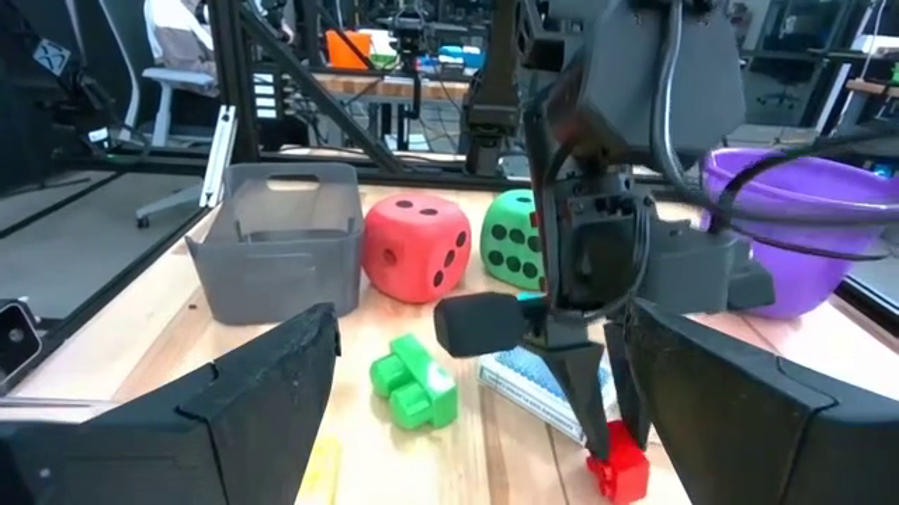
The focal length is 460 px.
How far must I translate sideways so my jaws align with the red die at (416, 250)?
Options: 3.7 centimetres left | 3.7 centimetres right
3.7 centimetres left
How much farther forward along the approach axis is the green die at (510, 237) than the fingertips?
Options: 32.4 centimetres | 77.0 centimetres | 21.0 centimetres | 50.0 centimetres
32.4 centimetres
How much farther forward along the approach axis is the red die at (416, 250) than the fingertips?
Options: 43.7 centimetres | 27.6 centimetres | 109.5 centimetres | 69.2 centimetres
27.6 centimetres
Gripper aimed at the green die at (510, 237), within 5 centimetres?
Options: No | Yes
No
